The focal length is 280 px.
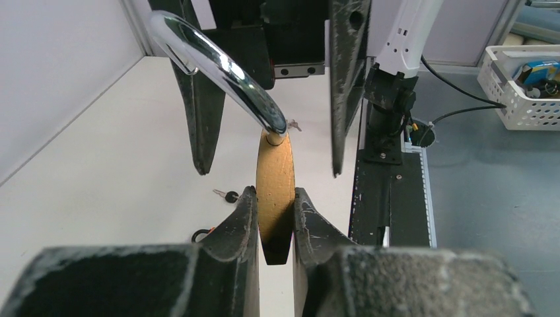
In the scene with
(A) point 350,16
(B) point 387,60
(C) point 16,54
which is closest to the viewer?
(A) point 350,16

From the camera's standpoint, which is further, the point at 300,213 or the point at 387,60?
the point at 387,60

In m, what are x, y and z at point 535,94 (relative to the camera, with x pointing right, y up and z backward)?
(0.539, 0.138, -0.598)

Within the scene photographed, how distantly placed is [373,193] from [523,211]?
235 mm

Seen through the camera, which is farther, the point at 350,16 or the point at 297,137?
the point at 297,137

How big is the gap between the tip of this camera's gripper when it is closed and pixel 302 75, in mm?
104

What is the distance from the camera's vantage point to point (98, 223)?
1.653 ft

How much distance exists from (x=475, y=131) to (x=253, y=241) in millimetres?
654

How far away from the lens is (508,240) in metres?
0.42

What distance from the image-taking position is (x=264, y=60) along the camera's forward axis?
19.5cm

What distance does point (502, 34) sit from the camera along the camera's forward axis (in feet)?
2.19

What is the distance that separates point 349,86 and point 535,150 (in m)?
0.59

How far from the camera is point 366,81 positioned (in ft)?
1.71

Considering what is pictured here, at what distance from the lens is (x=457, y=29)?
0.70 m

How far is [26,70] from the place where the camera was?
62.6cm

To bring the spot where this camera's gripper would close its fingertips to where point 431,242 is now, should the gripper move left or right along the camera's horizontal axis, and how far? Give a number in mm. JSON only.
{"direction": "right", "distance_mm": 231}

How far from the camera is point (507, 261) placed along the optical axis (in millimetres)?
405

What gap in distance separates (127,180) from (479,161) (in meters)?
0.68

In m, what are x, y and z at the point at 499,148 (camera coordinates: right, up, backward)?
(0.425, 0.021, -0.547)

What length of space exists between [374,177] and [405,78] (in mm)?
179

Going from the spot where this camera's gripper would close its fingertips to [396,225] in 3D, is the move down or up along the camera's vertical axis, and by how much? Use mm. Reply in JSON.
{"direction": "down", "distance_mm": 88}

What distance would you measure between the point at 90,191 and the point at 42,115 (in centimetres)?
28.2

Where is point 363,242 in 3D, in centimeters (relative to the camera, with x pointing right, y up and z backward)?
(12.8, -12.9, -44.1)

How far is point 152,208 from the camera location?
517 mm

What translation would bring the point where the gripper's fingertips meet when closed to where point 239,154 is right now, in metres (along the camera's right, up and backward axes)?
(-0.086, 0.029, -0.445)

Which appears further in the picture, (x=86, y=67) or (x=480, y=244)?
(x=86, y=67)

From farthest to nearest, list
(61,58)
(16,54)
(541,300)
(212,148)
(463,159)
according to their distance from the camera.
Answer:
(61,58) > (16,54) > (463,159) > (541,300) > (212,148)
